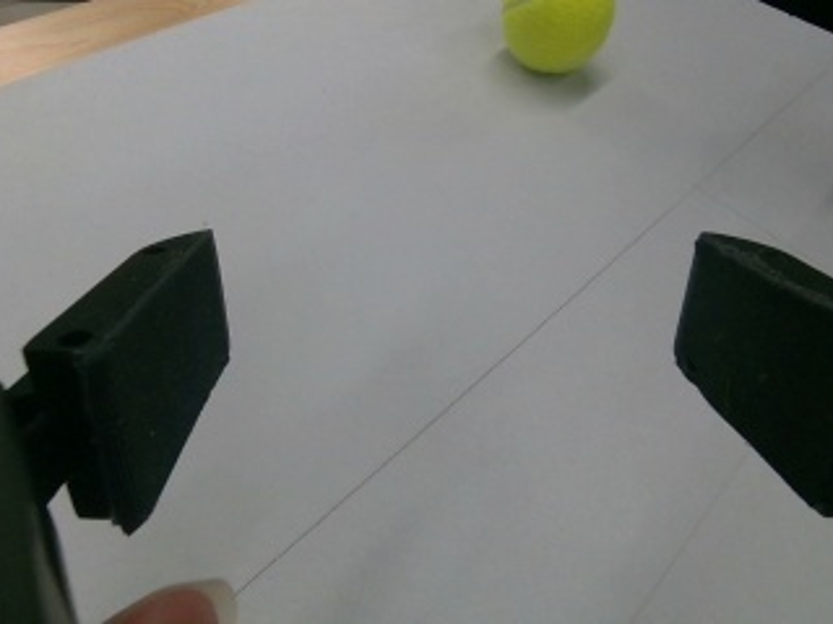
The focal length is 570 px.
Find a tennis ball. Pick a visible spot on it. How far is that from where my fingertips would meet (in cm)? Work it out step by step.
Where the fingertips would meet: at (441, 287), depth ≈ 10.8 cm
Tennis ball: at (555, 29), depth ≈ 31.8 cm
Ahead = object depth − fingertip depth = 31.8 − 10.8 = 21.0 cm
Right of the fingertips ≈ 7.4 cm
Down from the fingertips ≈ -15.5 cm
Distance = √(ahead² + right² + down²) = √(21.0² + 7.4² + (-15.5)²) = 27.1 cm
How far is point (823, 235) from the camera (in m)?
0.30
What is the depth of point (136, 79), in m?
0.32
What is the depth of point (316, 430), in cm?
20.7
